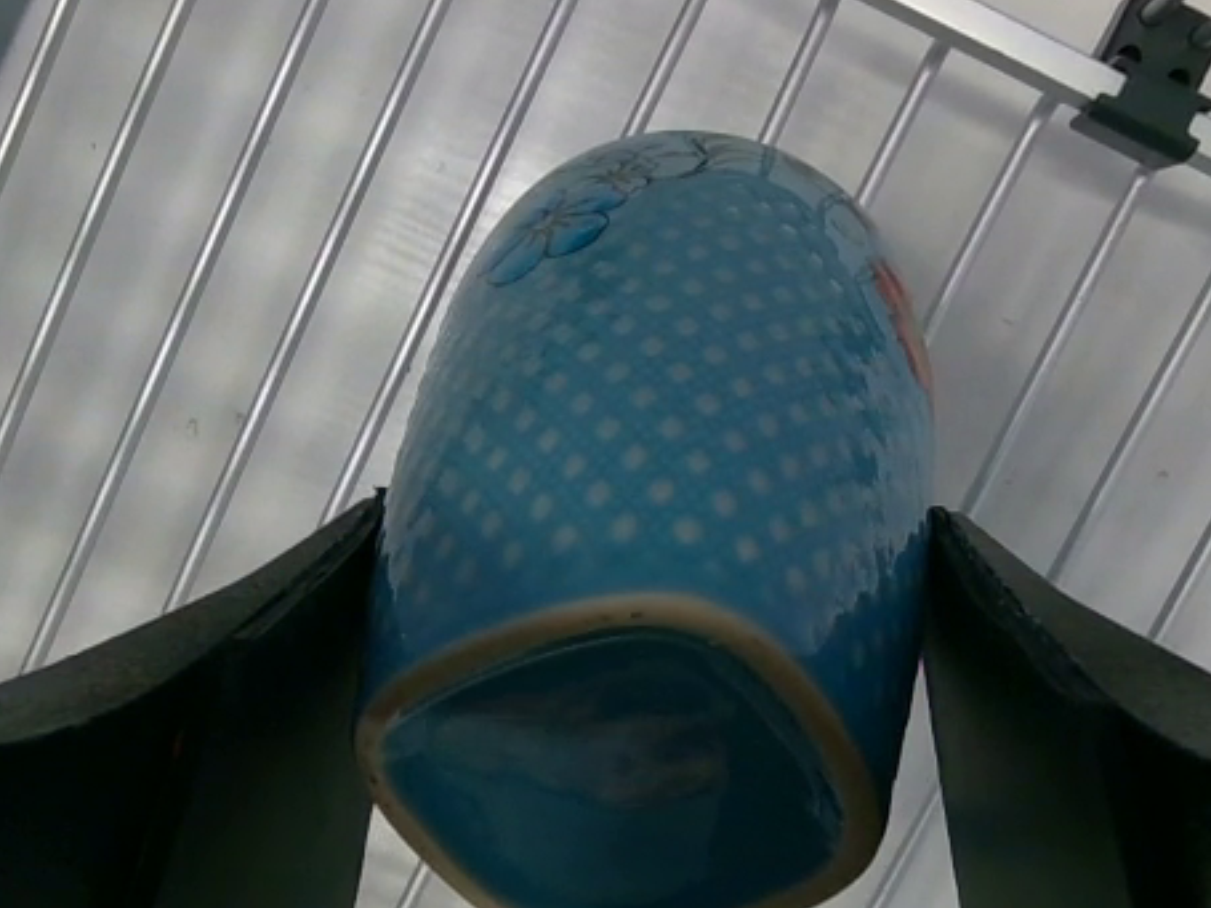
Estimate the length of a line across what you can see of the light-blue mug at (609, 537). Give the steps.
Real span: about 6.2 cm
Edges: (384, 507), (925, 579)
Span in the image = sqrt((925 - 384)^2 + (579 - 507)^2) = 546 px
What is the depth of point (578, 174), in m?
0.14
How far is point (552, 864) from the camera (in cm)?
11.0
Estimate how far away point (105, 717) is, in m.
0.07
